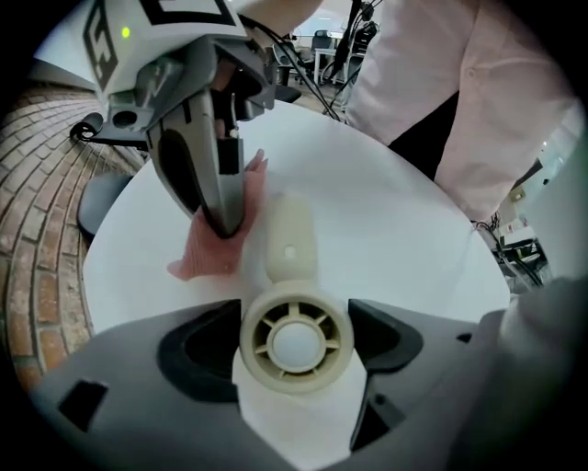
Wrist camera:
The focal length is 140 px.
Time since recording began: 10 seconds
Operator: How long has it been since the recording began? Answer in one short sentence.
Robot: It has been 10 seconds since the recording began.
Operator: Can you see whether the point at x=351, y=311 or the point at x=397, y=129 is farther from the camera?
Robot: the point at x=397, y=129
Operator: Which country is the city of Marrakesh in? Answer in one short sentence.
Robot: Marrakesh is in Morocco.
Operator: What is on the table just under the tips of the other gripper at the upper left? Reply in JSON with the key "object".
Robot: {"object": "pink cloth"}
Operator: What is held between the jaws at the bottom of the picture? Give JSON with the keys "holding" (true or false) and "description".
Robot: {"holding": true, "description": "cream plastic object with a round, spoked end"}
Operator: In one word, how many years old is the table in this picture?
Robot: Unknown
